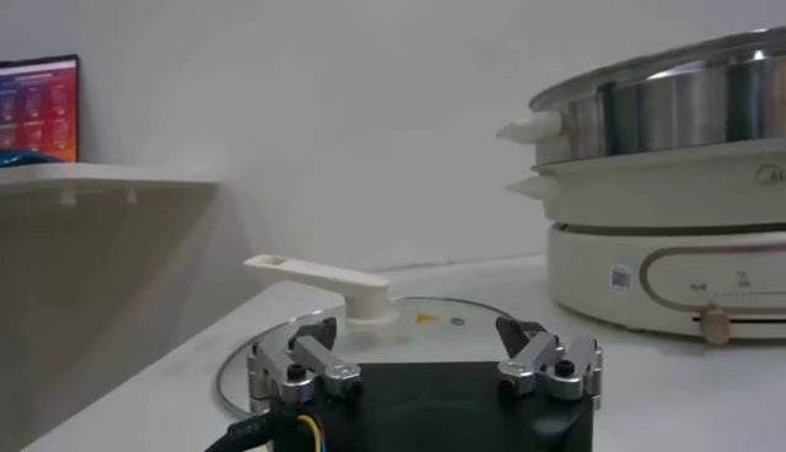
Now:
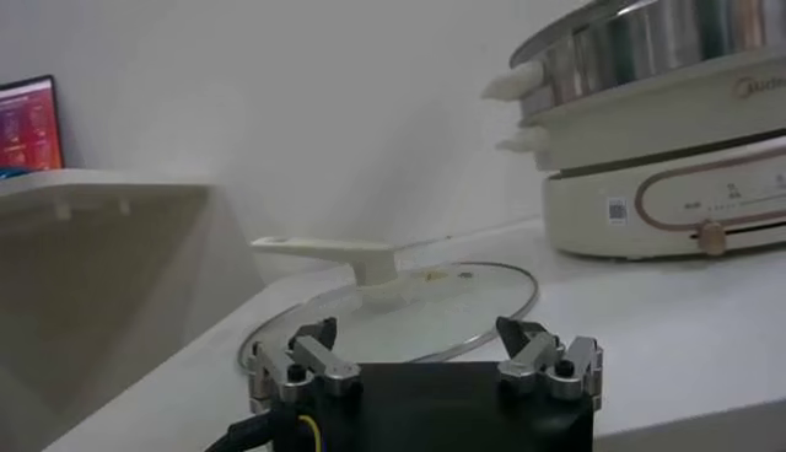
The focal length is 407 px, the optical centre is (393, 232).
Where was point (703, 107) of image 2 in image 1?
[721, 188]
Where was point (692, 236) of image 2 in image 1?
[694, 318]
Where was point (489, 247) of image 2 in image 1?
[488, 284]
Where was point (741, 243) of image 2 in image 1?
[746, 334]
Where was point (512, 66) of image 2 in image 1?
[531, 109]
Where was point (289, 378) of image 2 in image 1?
on the gripper
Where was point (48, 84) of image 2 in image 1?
[73, 63]
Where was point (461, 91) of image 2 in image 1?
[480, 119]
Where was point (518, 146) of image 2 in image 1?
[528, 192]
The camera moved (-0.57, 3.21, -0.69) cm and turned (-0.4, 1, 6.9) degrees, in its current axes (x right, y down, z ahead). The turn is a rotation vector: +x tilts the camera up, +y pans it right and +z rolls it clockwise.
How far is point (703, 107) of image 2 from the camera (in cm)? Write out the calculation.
Same point in image 1: (721, 188)
Lens distortion: small
Without the rotation = (721, 188) rotated by (0.4, -1, -6.9) degrees = (702, 148)
Shift in y = 148 - 107 = 41 px
Pixels from centre = 148 - 232 = -84 px
Depth = (focal length * move down - pixels from centre * move ahead) / shift = (407 * 3.21 - (-84) * (-0.69)) / 41 = (1306.47 - 57.96) / 41 = 1248.51 / 41 = 30.5 cm
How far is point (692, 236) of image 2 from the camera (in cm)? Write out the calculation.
Same point in image 1: (694, 318)
Lens distortion: small
Without the rotation = (694, 318) rotated by (0.4, -1, -6.9) degrees = (691, 278)
Shift in y = 278 - 236 = 42 px
Pixels from centre = 278 - 232 = 46 px
Depth = (focal length * move down - pixels from centre * move ahead) / shift = (407 * 3.21 - 46 * (-0.69)) / 42 = (1306.47 - (-31.74)) / 42 = 1338.21 / 42 = 31.9 cm
